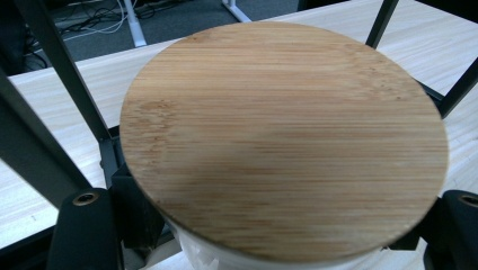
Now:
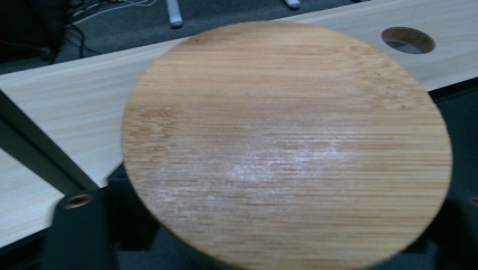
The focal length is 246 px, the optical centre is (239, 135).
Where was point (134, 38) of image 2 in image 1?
hidden
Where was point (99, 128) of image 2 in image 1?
[99, 105]
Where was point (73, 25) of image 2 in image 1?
[35, 53]
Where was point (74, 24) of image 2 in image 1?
[36, 52]
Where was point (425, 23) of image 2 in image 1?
[332, 24]
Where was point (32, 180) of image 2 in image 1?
hidden
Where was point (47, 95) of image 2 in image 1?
[52, 87]
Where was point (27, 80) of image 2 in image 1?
[31, 79]
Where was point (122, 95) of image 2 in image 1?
[113, 83]
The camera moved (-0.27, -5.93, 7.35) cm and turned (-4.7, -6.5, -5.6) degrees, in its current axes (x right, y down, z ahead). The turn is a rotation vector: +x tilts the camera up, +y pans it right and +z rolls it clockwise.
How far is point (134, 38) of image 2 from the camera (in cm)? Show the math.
Same point in image 1: hidden, so can't triangulate
Depth by eye ≈ 134.6 cm
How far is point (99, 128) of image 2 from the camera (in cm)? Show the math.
Same point in image 1: (99, 105)
Lens distortion: small
With the camera's turn undone = (99, 105) rotated by (4.7, 6.5, 5.6) degrees = (136, 75)
Disparity in y = 75 - 128 = -53 px
Pixels from centre = 75 - 135 = -60 px
Depth = (focal length · move down - pixels from centre · move ahead) / disparity = (246 · (-5.93) - (-60) · 7.35) / (-53) = (-1458.78 - (-441)) / (-53) = -1017.78 / (-53) = 19.2 cm
